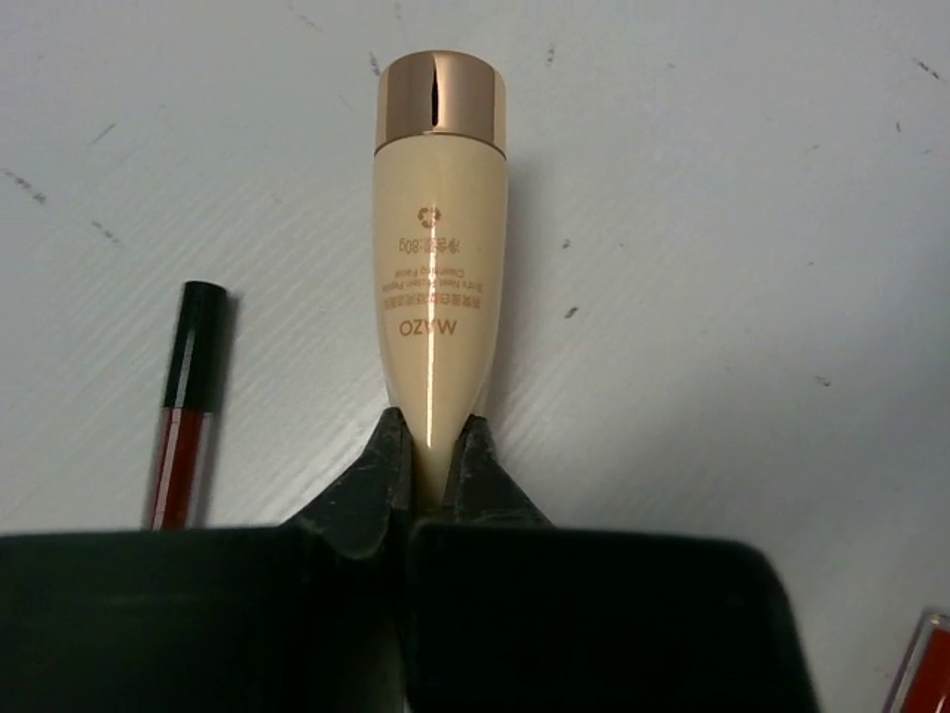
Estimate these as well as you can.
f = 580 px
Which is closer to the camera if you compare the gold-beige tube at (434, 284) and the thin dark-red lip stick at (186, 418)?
the gold-beige tube
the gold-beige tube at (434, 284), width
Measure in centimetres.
about 3.0 centimetres
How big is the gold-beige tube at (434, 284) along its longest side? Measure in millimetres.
about 103 millimetres
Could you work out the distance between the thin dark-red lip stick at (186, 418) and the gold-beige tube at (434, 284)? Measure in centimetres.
about 8.4 centimetres
